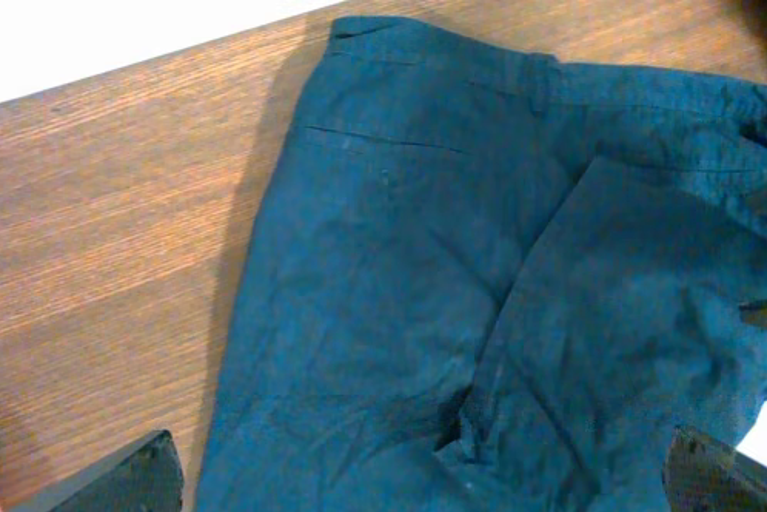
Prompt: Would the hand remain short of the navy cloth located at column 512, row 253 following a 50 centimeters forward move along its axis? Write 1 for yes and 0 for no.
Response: 0

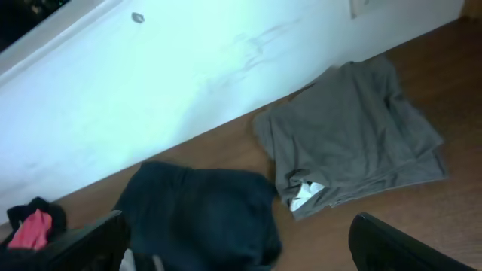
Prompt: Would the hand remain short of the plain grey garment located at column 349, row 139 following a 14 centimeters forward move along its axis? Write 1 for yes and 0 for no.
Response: 1

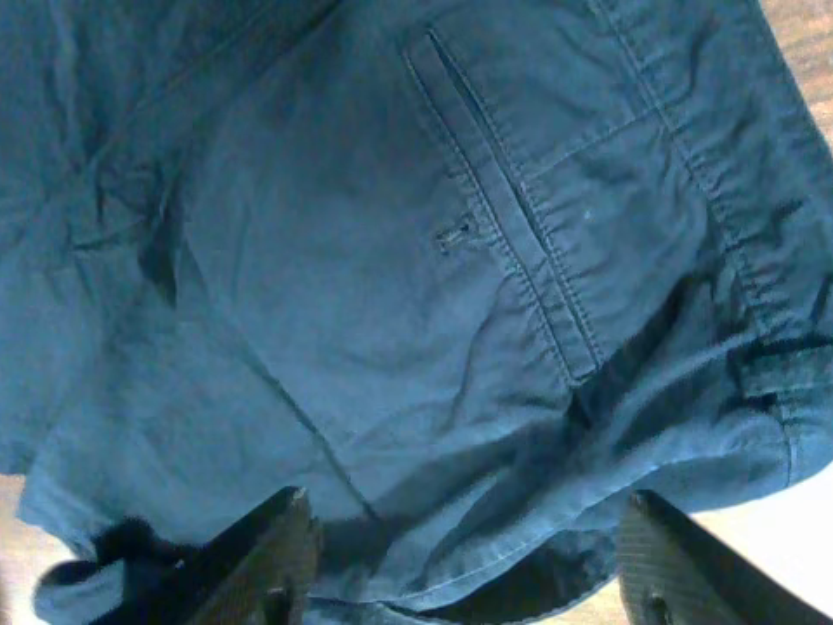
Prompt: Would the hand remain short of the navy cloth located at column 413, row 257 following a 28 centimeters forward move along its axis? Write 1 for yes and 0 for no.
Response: 0

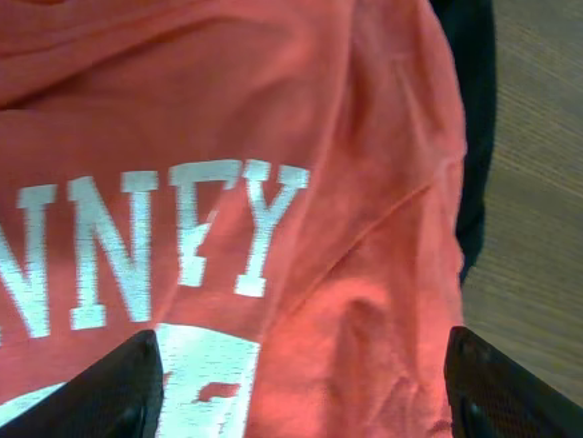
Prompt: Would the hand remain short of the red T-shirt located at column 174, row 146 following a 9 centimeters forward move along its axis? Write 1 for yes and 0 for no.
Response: 0

